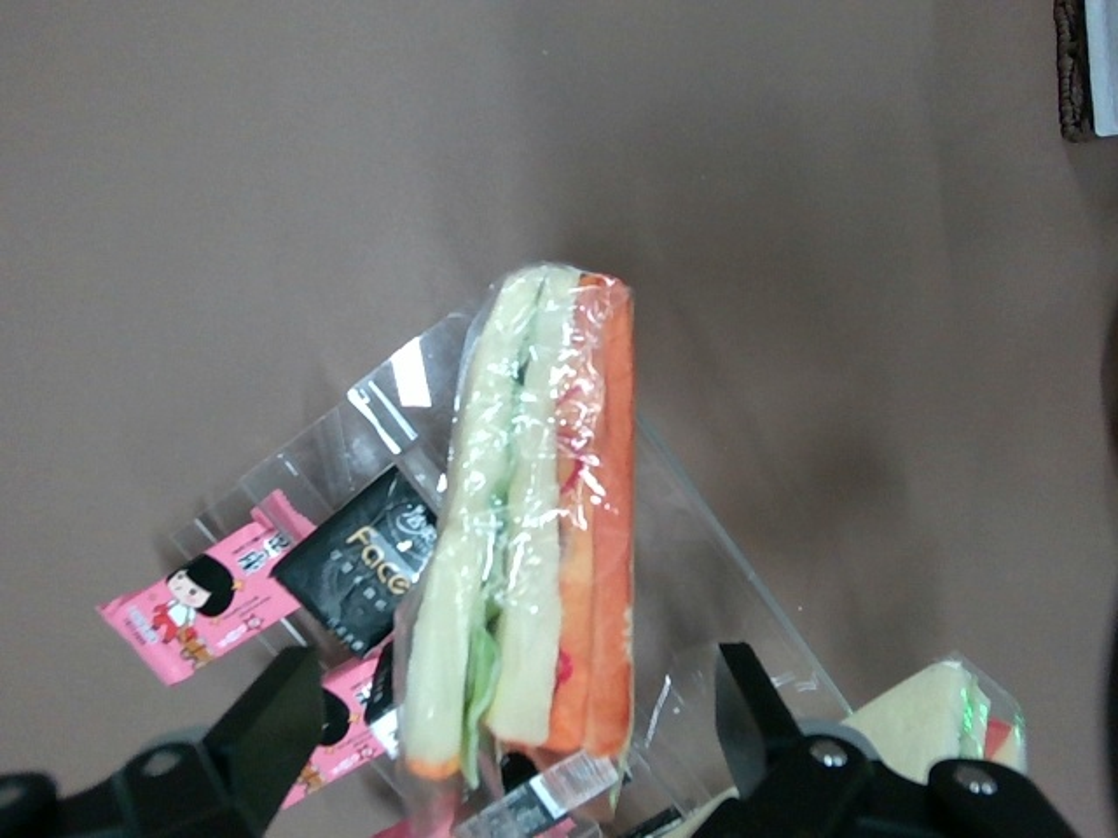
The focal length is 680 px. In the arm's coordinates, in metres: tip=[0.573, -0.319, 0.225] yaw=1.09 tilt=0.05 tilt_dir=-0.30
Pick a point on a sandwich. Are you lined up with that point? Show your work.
Sandwich: pixel (523, 543)
Spot straight below the gripper: (524, 650)
Gap right in the image ≈ 0.001 m
Gap up in the image ≈ 0.023 m
Image right, in the arm's axes = (cos(yaw), sin(yaw)) = (cos(1.09), sin(1.09)) = (0.462, 0.887)
Image up, in the arm's axes = (-sin(yaw), cos(yaw)) = (-0.887, 0.462)
Move = gap right × image right + gap up × image up = 0.001 × (0.462, 0.887) + 0.023 × (-0.887, 0.462) = (-0.020, 0.012) m
New position = tip + move = (0.573, -0.319) + (-0.020, 0.012) = (0.553, -0.307) m
Length of the move = √((-0.020)² + 0.012²) = 0.023 m
Lined up (within 0.02 m)? 0.023 ≥ 0.02, so no
